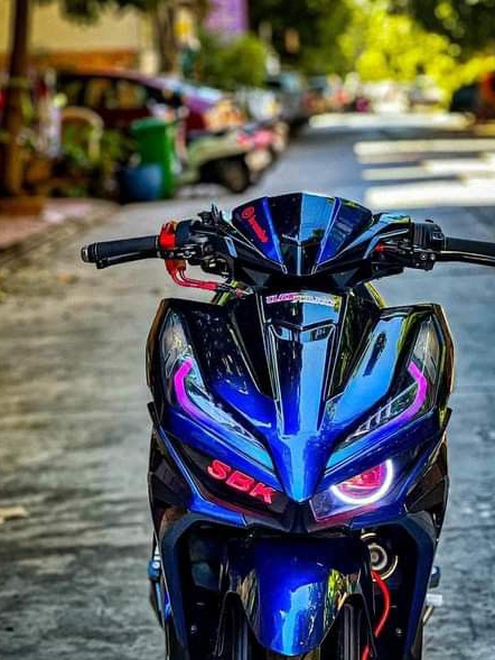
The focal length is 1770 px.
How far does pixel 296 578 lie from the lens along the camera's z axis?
133 inches

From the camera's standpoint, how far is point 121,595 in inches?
236

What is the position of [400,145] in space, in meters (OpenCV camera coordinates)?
(3.28, -3.96, 38.17)

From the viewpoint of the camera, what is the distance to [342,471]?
11.2 feet

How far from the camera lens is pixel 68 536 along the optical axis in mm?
6813

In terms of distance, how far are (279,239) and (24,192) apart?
20321 mm

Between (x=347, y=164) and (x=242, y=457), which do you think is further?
(x=347, y=164)

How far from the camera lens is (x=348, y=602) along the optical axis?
351cm

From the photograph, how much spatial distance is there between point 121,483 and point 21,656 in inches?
89.3

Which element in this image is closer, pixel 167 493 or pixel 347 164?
pixel 167 493

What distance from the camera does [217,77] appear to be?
41.3 m

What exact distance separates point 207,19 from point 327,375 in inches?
1874

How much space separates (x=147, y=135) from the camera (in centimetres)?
2437

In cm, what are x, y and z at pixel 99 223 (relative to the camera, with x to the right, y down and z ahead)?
(-180, -129, 2159)

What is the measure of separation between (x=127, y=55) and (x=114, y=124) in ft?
32.3

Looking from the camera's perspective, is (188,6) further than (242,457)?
Yes

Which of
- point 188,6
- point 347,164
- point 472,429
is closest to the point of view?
point 472,429

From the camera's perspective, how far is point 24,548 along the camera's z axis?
6.68 meters

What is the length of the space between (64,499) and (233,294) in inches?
146

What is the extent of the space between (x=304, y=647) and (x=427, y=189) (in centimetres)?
2013

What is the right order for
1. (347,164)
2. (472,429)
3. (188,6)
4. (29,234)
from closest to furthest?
(472,429)
(29,234)
(347,164)
(188,6)

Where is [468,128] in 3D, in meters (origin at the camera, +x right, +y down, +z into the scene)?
(5.93, -5.40, 47.73)

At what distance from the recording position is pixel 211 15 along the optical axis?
4961 centimetres
